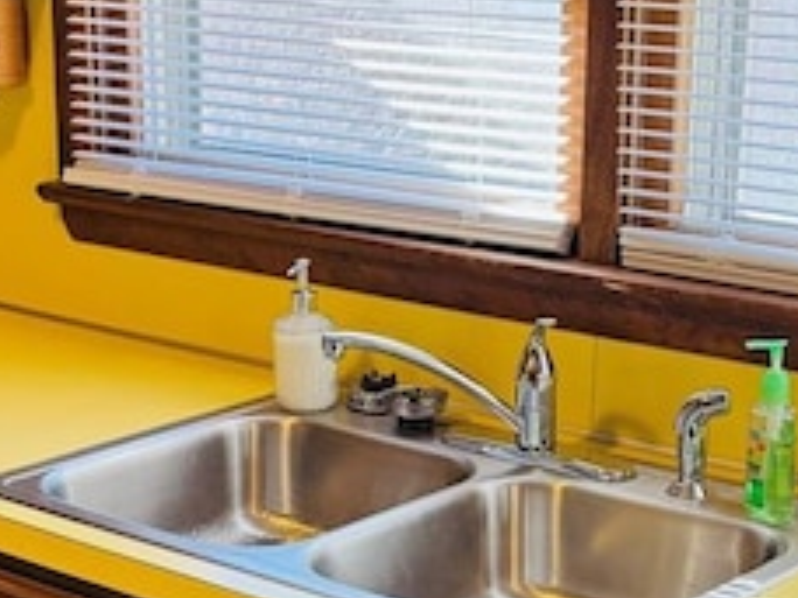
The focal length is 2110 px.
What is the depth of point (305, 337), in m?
2.539
